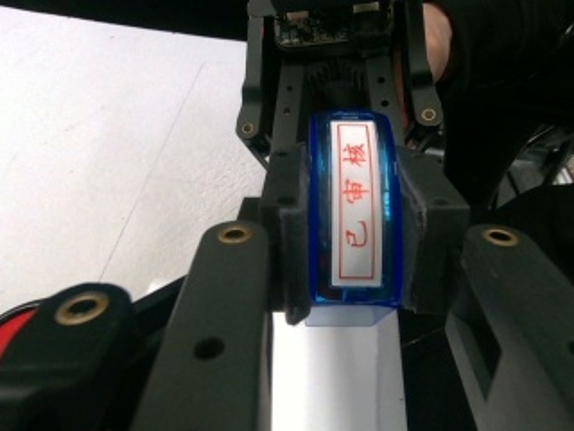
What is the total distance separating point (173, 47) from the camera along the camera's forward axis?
1.527ft

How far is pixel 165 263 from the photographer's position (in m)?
0.275

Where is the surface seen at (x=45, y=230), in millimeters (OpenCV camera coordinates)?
(-170, 11, 287)

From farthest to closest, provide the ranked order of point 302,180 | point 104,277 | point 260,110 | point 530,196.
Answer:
point 530,196, point 104,277, point 260,110, point 302,180

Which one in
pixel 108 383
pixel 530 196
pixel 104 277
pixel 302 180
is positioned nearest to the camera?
pixel 108 383

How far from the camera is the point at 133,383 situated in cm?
6.4

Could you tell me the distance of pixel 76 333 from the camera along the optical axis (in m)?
0.058

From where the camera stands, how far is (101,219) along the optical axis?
296 mm

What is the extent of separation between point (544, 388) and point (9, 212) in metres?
0.342

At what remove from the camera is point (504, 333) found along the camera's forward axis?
58 millimetres

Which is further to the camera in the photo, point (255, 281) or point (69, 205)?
point (69, 205)

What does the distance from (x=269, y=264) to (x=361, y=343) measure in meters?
0.193

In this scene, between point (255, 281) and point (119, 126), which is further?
point (119, 126)

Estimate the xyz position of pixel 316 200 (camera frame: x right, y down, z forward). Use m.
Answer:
(0.008, -0.004, 0.097)

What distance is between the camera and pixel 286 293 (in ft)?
0.297

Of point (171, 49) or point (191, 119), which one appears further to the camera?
point (171, 49)

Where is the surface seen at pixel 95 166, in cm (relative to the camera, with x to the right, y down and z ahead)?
(-15.6, -4.1, 33.2)

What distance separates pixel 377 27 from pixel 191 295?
133 mm

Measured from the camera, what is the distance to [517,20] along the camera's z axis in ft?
0.813

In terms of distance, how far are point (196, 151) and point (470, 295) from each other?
0.308m

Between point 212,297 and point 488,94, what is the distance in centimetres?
34.0

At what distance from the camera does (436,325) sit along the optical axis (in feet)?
0.844
